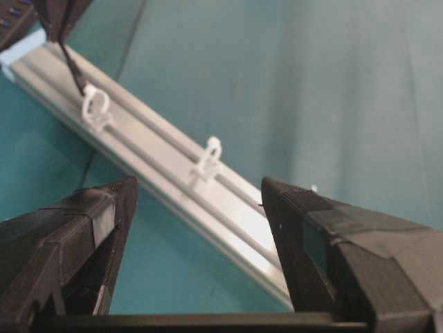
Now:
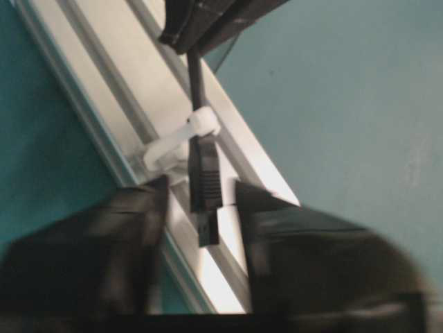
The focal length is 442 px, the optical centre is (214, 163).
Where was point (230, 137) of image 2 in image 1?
[125, 102]
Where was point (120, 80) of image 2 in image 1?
[70, 95]
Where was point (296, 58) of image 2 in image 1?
[158, 60]
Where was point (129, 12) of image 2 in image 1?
[66, 66]
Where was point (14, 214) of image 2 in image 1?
[43, 164]
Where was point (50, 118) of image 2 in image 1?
[47, 123]
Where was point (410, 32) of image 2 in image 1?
[220, 27]
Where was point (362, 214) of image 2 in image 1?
[207, 120]
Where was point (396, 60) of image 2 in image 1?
[214, 43]
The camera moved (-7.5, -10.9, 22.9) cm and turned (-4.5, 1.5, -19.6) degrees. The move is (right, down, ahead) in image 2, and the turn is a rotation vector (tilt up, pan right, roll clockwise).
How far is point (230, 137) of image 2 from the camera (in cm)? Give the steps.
Match in image 1: (125, 102)
Lens distortion: small
Corrected for the turn = (125, 102) rotated by (4.5, -1.5, 19.6) degrees = (144, 37)
Parallax in y = 37 - 137 = -100 px
Pixels from centre = 37 - 163 = -126 px
Depth = (focal length * move down - pixels from centre * move ahead) / parallax = (442 * (-10.9) - (-126) * 22.9) / (-100) = (-4817.8 - (-2885.4)) / (-100) = -1932.4 / (-100) = 19.3 cm
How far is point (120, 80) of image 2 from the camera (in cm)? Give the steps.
Match in image 1: (70, 95)
Lens distortion: small
Corrected for the turn = (70, 95) rotated by (4.5, -1.5, 19.6) degrees = (92, 11)
Parallax in y = 11 - 80 = -69 px
Pixels from centre = 11 - 163 = -152 px
Depth = (focal length * move down - pixels from centre * move ahead) / parallax = (442 * (-10.9) - (-152) * 22.9) / (-69) = (-4817.8 - (-3480.8)) / (-69) = -1337 / (-69) = 19.4 cm
